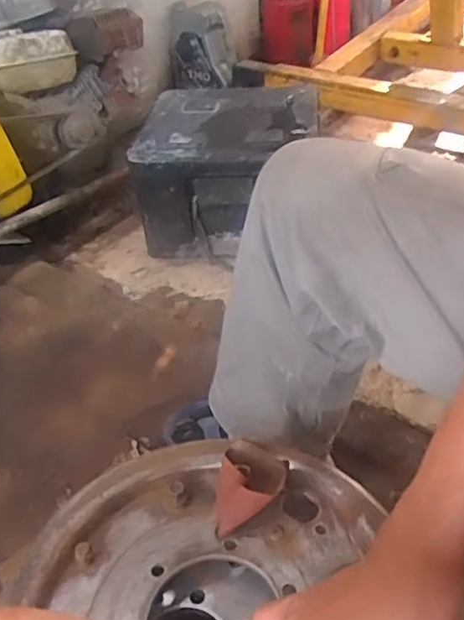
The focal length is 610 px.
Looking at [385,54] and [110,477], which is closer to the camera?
[110,477]

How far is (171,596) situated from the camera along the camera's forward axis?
47.7cm

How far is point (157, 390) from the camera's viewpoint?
990 millimetres

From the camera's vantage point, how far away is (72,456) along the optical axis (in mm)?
892

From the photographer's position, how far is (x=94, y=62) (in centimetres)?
142.1

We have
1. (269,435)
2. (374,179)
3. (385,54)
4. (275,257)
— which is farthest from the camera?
(385,54)

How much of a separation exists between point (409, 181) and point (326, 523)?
0.899ft

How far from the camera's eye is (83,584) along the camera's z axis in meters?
0.464

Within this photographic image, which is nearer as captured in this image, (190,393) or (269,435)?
(269,435)

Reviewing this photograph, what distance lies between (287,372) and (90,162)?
0.945 meters

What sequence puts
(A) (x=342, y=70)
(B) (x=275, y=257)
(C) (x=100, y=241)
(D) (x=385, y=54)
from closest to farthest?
(B) (x=275, y=257), (C) (x=100, y=241), (A) (x=342, y=70), (D) (x=385, y=54)

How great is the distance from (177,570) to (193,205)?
872 mm

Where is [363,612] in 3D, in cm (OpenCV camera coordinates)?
(6.9, 15.7, 32.1)

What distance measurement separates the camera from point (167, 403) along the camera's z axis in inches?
38.34

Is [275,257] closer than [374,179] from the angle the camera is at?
No

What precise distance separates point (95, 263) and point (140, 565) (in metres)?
0.926

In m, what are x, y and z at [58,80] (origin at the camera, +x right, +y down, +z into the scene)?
(-0.373, -0.497, 1.337)

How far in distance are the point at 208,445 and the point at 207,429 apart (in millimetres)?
310

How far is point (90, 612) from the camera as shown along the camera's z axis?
1.483ft

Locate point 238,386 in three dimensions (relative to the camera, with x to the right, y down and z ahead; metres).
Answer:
(0.008, 0.083, 0.680)

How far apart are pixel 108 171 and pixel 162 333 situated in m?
0.518

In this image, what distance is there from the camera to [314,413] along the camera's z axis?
0.639 metres

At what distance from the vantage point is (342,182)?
1.499ft
